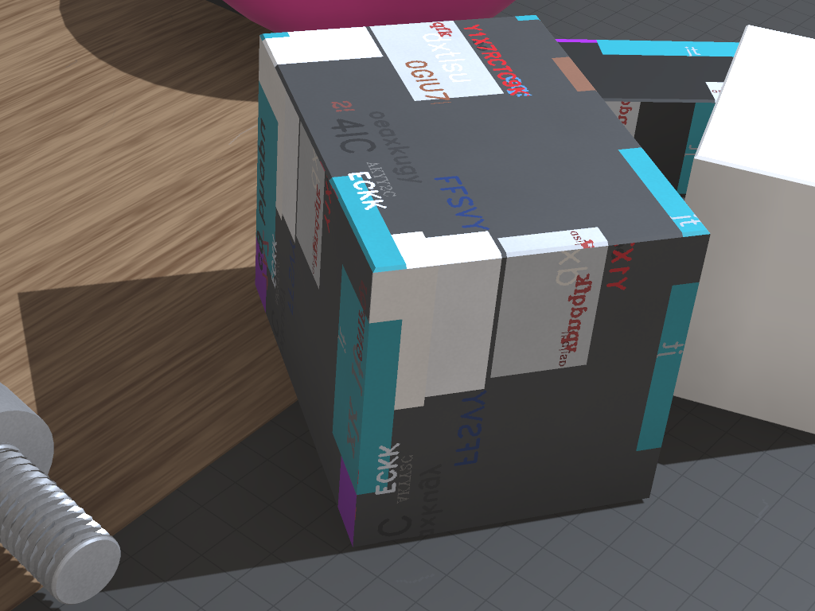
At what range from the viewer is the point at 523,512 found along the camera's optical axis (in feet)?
1.349

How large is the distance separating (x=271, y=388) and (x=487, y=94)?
0.108 meters

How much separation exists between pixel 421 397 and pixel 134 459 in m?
0.094

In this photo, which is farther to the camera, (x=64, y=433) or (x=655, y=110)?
(x=655, y=110)

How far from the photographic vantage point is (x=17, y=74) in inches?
23.25

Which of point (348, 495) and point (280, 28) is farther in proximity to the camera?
point (280, 28)

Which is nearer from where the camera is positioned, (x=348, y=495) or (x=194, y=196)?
(x=348, y=495)

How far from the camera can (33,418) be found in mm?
387

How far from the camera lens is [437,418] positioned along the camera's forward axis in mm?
381

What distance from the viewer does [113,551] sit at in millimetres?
365

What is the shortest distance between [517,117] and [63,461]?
0.511 feet

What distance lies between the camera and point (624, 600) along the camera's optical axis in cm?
39.4

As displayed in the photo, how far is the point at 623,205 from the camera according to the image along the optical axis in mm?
376

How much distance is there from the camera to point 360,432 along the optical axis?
376 mm

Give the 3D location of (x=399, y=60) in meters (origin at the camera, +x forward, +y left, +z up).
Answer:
(0.430, 0.002, 0.069)

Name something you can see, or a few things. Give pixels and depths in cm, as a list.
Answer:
- bolt (47, 512): 36.6 cm

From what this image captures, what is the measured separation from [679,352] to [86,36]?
32.7cm

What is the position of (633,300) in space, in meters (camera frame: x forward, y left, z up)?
(0.376, -0.056, 0.001)
